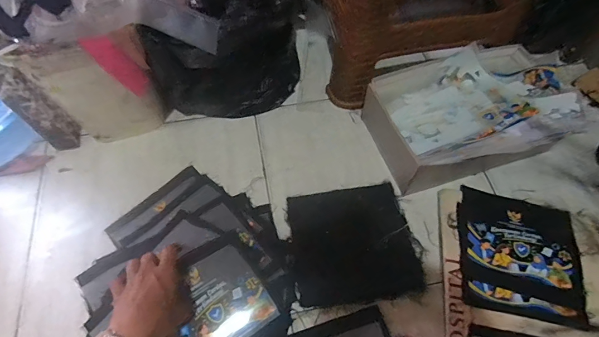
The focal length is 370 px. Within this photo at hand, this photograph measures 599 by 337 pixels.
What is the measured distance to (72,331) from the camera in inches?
20.91

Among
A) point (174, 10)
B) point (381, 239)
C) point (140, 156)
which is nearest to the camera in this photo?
point (174, 10)

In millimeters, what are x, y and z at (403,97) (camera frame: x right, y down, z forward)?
(192, -131, 681)

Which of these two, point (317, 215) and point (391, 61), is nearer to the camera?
point (317, 215)

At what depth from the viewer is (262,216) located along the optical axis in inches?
24.17

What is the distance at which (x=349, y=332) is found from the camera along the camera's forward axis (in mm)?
525

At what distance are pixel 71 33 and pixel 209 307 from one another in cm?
41.7

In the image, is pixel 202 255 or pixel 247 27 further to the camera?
pixel 247 27

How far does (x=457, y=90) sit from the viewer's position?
0.688 metres

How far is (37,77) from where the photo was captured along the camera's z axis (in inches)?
20.64

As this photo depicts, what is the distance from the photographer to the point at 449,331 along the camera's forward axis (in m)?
0.515

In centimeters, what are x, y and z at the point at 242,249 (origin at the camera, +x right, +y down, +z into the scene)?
(-8.8, 12.4, 56.8)

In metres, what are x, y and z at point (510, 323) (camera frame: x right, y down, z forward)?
(0.297, 0.219, 0.519)

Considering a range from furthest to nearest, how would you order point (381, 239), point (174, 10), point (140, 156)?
point (140, 156) → point (381, 239) → point (174, 10)

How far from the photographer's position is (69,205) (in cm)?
61.8

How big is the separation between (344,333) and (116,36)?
0.529m

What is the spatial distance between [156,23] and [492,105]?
1.869 feet

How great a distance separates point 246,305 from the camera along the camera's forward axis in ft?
1.722

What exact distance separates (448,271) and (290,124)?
0.381 m

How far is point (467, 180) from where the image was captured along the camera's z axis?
25.64 inches

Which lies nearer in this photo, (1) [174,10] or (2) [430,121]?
(1) [174,10]

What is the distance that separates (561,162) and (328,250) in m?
0.441

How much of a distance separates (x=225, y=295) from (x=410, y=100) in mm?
466
